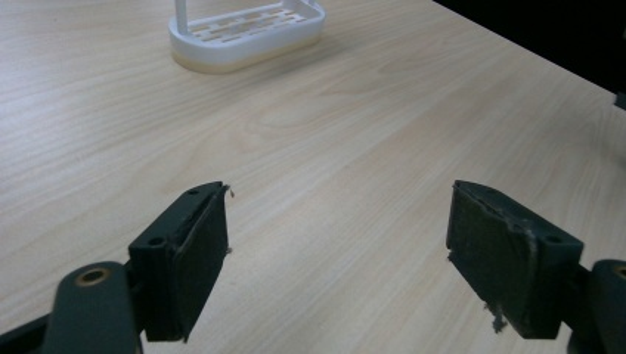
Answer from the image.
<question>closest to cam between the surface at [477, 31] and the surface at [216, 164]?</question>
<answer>The surface at [216, 164] is closest.</answer>
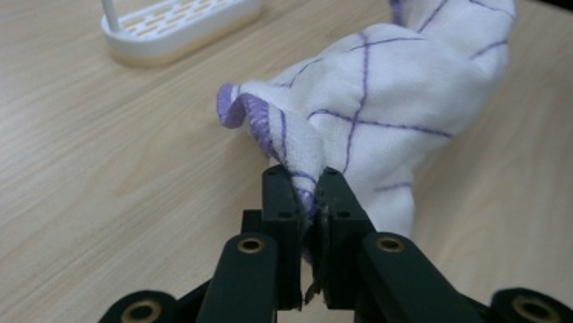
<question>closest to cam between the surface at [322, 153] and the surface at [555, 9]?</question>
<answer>The surface at [322, 153] is closest.</answer>
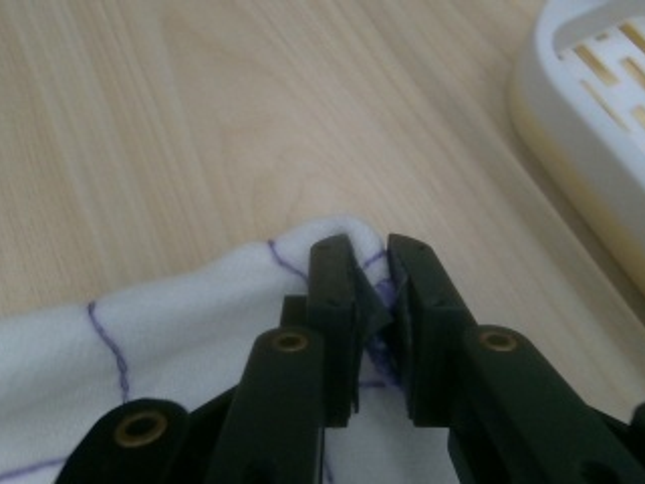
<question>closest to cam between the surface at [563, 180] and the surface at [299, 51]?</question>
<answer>The surface at [563, 180] is closest.</answer>
